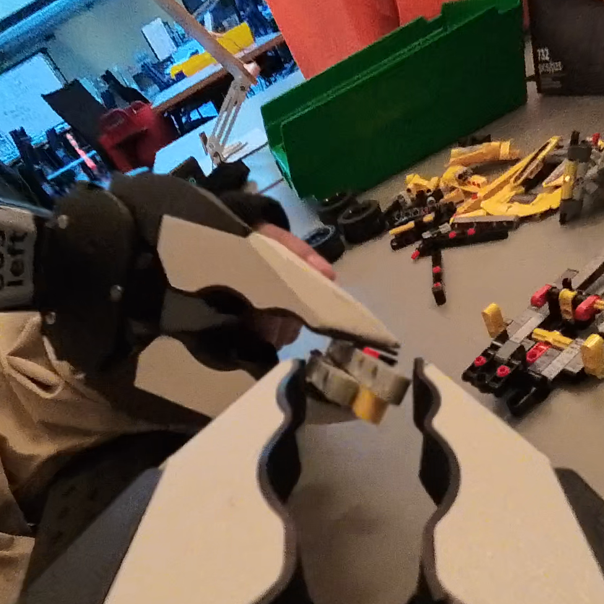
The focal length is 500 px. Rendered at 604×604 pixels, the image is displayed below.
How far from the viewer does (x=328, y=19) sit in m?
0.851

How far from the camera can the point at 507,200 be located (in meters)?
0.418

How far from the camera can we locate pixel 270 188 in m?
0.838

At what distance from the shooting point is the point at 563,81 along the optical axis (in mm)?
561

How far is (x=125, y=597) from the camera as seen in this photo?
6.6 centimetres

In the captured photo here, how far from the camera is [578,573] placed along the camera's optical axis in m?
0.061

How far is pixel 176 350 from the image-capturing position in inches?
7.86

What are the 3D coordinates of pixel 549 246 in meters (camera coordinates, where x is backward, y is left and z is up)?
(-0.346, -0.174, 0.035)

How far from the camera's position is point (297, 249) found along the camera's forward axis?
221 millimetres

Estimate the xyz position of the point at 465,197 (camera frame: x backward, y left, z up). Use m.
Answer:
(-0.476, -0.153, 0.088)

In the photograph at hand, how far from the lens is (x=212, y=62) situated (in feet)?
11.823

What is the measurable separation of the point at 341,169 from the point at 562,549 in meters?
0.563

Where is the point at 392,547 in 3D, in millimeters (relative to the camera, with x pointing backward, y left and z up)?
(-202, -40, -111)
